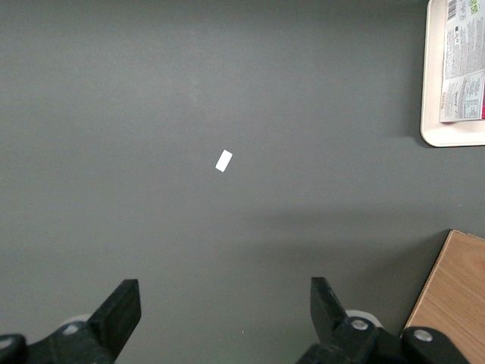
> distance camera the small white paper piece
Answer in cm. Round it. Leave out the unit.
55
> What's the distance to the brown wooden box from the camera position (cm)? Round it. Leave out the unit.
50
